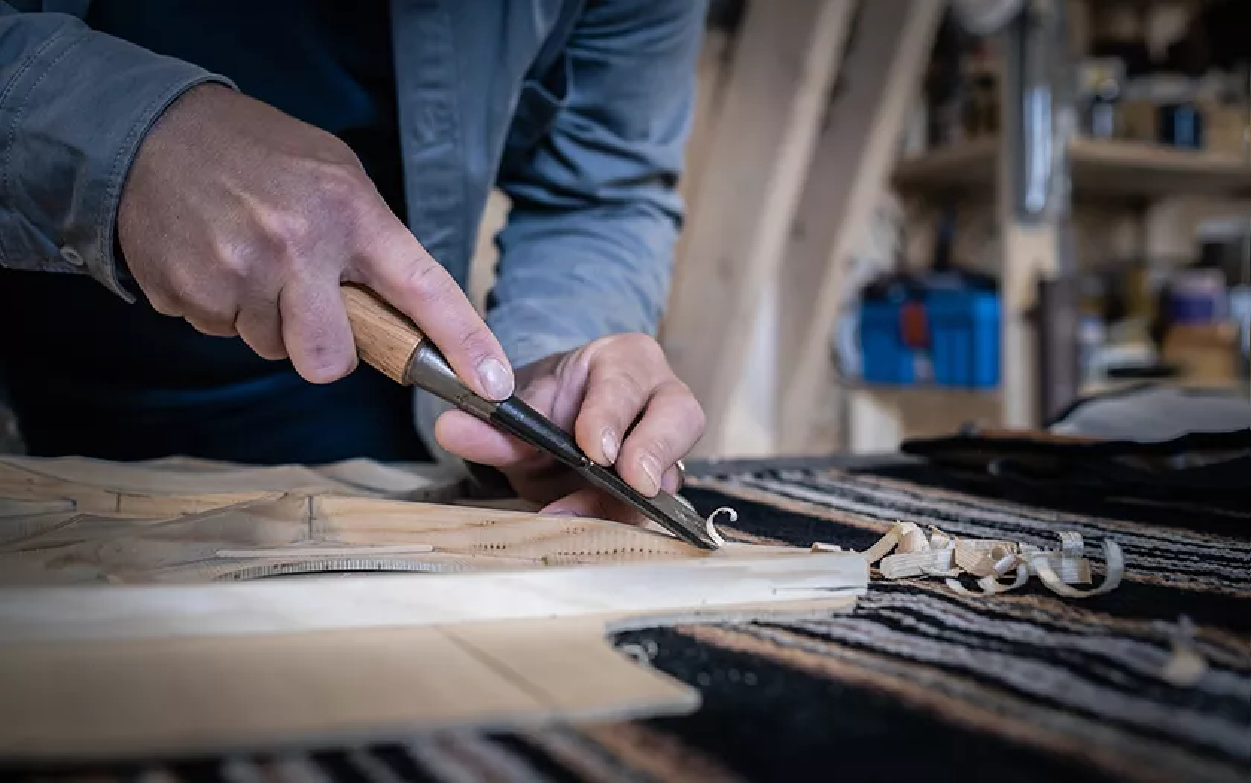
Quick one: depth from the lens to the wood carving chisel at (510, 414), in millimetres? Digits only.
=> 634
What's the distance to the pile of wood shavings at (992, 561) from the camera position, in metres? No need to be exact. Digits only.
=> 0.58
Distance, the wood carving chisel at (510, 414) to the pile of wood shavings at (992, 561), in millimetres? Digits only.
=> 200
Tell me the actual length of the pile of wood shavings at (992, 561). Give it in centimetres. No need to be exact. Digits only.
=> 10
